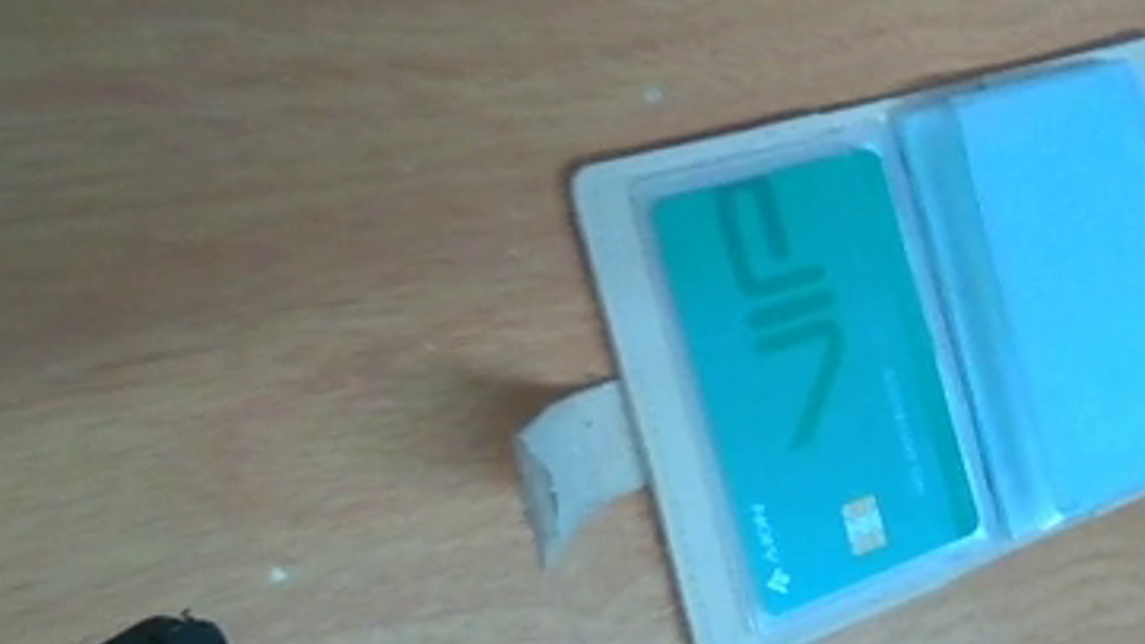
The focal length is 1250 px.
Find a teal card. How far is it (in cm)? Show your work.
Location: (788, 271)
Opposite edges: (762, 174), (874, 574)
Size in pixels = √((874 − 762)² + (574 − 174)²) = 415 px
Physical size ≈ 8.5 cm
Depth = focal length × physical size ÷ size in pixels = 1250 × 8.5 ÷ 415 = 25.6 cm
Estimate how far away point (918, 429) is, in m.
0.263
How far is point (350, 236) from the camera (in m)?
0.226
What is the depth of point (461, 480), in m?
0.230
